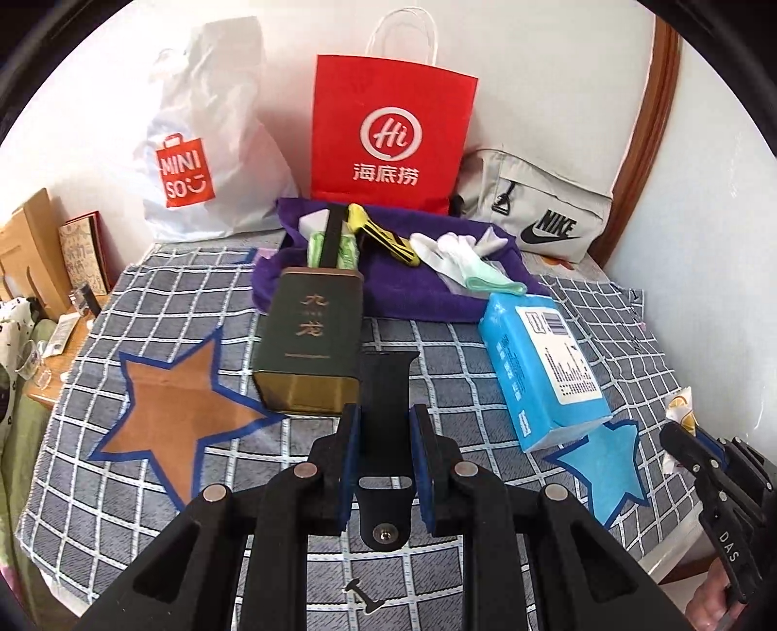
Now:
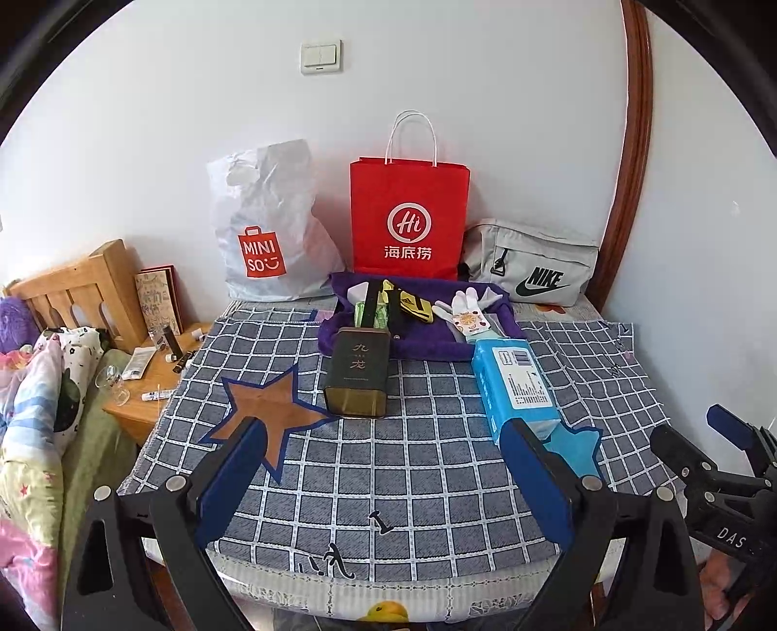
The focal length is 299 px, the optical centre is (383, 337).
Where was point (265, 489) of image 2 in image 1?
hidden
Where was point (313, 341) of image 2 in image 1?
[247, 291]
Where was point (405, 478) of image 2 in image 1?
hidden
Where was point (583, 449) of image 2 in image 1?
[624, 450]
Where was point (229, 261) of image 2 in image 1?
[146, 189]
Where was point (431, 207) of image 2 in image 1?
[422, 116]
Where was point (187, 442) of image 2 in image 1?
[77, 458]
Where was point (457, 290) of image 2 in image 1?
[449, 228]
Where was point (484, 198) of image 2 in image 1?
[483, 124]
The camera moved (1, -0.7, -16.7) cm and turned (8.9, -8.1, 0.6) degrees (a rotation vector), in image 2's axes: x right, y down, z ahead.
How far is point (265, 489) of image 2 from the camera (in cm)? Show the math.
In image 1: hidden, so can't triangulate
Depth by eye ~ 30.4 cm
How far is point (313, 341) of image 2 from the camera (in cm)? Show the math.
In image 1: (247, 291)
Lens distortion: too large to triangulate
Depth by eye ~ 50.8 cm
